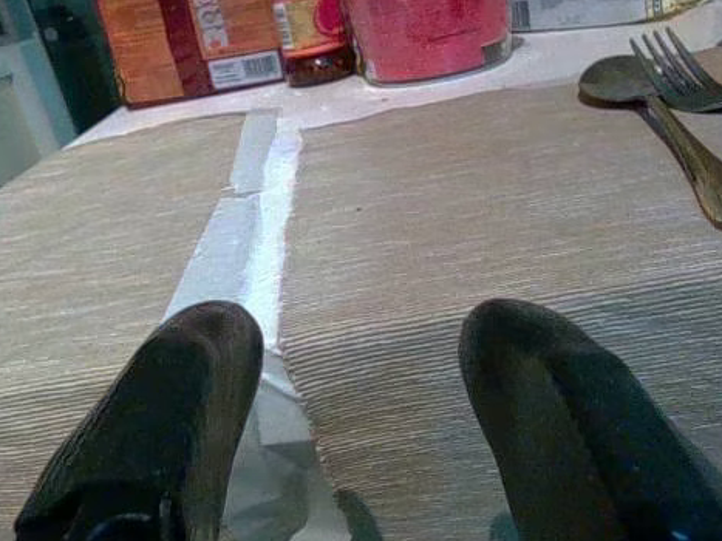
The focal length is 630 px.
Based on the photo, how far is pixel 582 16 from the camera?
47.6 centimetres

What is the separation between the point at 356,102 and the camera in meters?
0.41

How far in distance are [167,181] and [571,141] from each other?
19.7 cm

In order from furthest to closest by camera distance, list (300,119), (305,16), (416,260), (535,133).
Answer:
(305,16) > (300,119) > (535,133) > (416,260)

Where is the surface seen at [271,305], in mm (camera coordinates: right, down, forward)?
(-27, 10, 181)

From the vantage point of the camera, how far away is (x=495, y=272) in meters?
0.17

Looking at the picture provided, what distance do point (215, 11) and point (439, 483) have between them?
1.491ft

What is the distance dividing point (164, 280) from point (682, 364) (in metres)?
0.16

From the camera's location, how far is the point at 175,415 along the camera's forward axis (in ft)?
0.22

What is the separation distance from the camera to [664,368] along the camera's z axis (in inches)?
6.57

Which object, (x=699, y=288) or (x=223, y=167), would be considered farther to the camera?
(x=223, y=167)

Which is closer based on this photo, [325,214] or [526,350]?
[526,350]

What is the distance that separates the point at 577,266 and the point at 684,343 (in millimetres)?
32

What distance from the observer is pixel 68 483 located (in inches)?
2.38

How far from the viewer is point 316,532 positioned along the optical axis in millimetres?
200

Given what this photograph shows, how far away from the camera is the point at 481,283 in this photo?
17.1 centimetres

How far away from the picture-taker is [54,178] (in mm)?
375

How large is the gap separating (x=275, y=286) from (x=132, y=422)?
0.12m

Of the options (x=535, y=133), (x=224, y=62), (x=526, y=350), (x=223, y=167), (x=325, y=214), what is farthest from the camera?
(x=224, y=62)

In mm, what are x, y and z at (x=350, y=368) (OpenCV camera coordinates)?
(-3, 26, 165)

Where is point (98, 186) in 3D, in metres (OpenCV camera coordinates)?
(-0.148, -0.047, 0.337)

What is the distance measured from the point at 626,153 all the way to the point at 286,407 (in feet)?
0.51

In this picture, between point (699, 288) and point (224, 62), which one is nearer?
point (699, 288)
